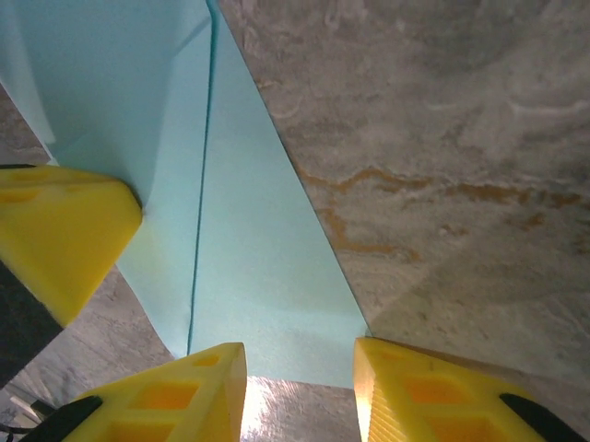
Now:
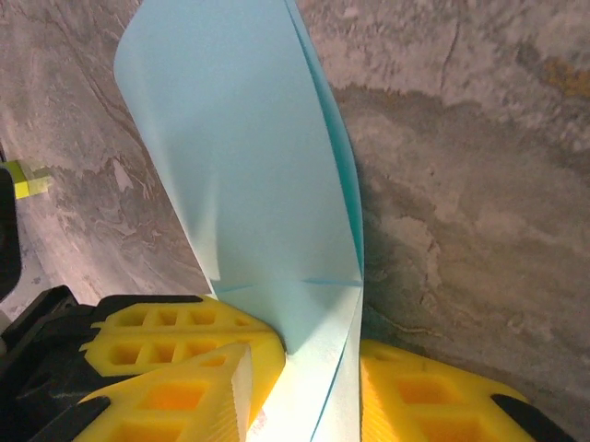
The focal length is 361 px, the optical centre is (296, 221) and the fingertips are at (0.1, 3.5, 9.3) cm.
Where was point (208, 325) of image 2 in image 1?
[37, 180]
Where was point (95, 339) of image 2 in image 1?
out of view
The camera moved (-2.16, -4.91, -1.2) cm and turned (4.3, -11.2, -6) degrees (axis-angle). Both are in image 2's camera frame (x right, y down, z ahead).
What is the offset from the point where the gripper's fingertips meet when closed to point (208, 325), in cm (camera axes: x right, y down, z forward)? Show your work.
Same point in image 1: (37, 180)
Lens distortion: small
Corrected for the turn = (37, 180) rotated by (-4.3, 11.2, 6) degrees = (137, 190)
Shift in y = 190 − 325 = -135 px
Pixels from centre = 190 − 221 = -31 px
Depth = (focal length × move down − pixels from centre × move ahead) ÷ shift = (361 × (-4.91) − (-31) × (-1.2)) ÷ (-135) = (-1772.51 − 37.2) ÷ (-135) = -1809.71 ÷ (-135) = 13.4 cm
Right of the camera = (x − centre x) × depth ÷ focal length = (208 − 296) × 13.4 ÷ 361 = -3.3 cm
Down from the camera = (y − centre y) × depth ÷ focal length = (325 − 221) × 13.4 ÷ 361 = 3.9 cm
From the fingertips = (right, down, depth) − fingertips = (-3.3, 3.9, 13.4) − (0.1, 3.5, 9.3) = (-3.4, 0.4, 4.1) cm
Between the fingers? no
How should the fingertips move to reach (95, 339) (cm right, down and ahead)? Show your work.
Same point in image 1: out of view, so can't triangulate
Depth ≈ 12.0 cm
Right of the camera = (x − centre x) × depth ÷ focal length = (95 − 296) × 12.0 ÷ 361 = -6.7 cm
Down from the camera = (y − centre y) × depth ÷ focal length = (339 − 221) × 12.0 ÷ 361 = 3.9 cm
From the fingertips = (right, down, depth) − fingertips = (-6.7, 3.9, 12.0) − (0.1, 3.5, 9.3) = (-6.8, 0.4, 2.7) cm
Between the fingers? no
